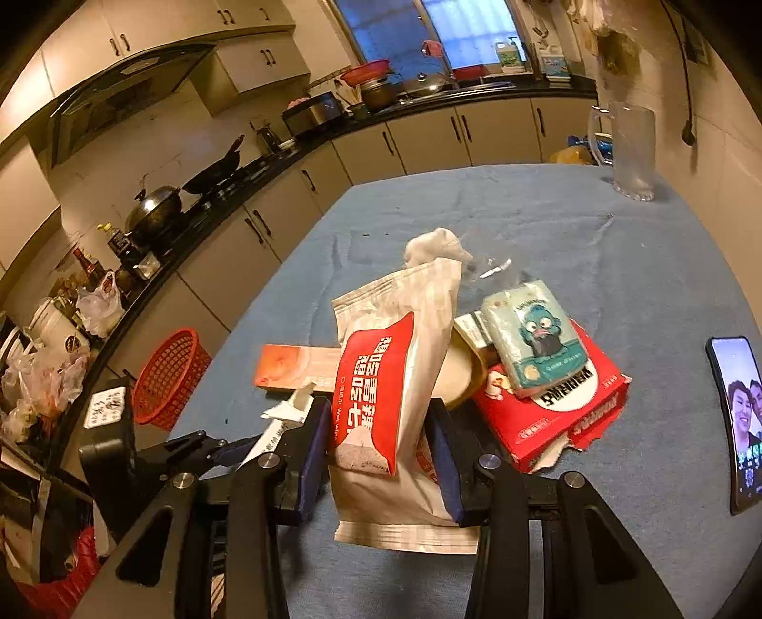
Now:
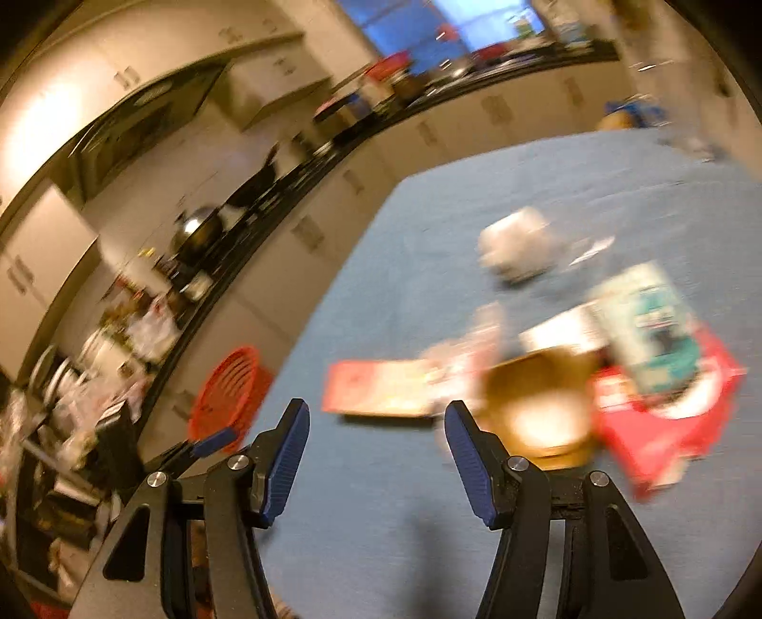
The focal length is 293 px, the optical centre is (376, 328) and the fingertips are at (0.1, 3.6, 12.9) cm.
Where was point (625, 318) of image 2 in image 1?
[507, 323]
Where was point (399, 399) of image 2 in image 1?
[318, 377]
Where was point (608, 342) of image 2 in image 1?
[491, 341]
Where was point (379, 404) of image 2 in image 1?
[300, 381]
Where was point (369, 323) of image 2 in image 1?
[300, 313]
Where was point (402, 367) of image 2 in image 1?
[323, 351]
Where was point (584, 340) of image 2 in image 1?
[474, 339]
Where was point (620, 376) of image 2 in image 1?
[501, 371]
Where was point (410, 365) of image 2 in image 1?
[330, 350]
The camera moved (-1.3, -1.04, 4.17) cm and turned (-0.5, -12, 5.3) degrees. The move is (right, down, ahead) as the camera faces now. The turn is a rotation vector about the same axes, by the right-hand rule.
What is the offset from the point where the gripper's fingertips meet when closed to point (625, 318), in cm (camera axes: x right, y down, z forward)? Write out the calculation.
Same point in image 1: (507, 323)
Lens distortion: too large to triangulate
Estimated depth: about 12.3 cm
Right of the camera: about 14.4 cm
Down from the camera: about -0.6 cm
Offset = (right, down, depth) - fingertips = (14.4, -0.6, 12.3) - (0.1, 3.6, 12.9) = (14.3, -4.2, -0.6) cm
Would the fingertips close on that exact spot? no
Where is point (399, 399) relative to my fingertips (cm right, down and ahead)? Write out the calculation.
Same point in image 1: (318, 377)
Lens distortion: small
Without the rotation = (318, 377) rotated by (0.5, 12, -5.3) degrees = (385, 376)
Disparity in y = 376 - 399 = -23 px
Pixels from centre = 376 - 328 = 48 px
Depth = (focal length * move down - pixels from centre * move ahead) / disparity = (293 * (-1.04) - 48 * 4.17) / (-23) = (-304.72 - 200.16) / (-23) = -504.88 / (-23) = 22.0 cm
Right of the camera = (x - centre x) * depth / focal length = (399 - 376) * 22.0 / 293 = 1.7 cm
Down from the camera = (y - centre y) * depth / focal length = (399 - 328) * 22.0 / 293 = 5.3 cm
Offset = (right, down, depth) - fingertips = (1.7, 5.3, 22.0) - (0.1, 3.6, 12.9) = (1.6, 1.7, 9.1) cm
Would the fingertips close on that exact spot? no
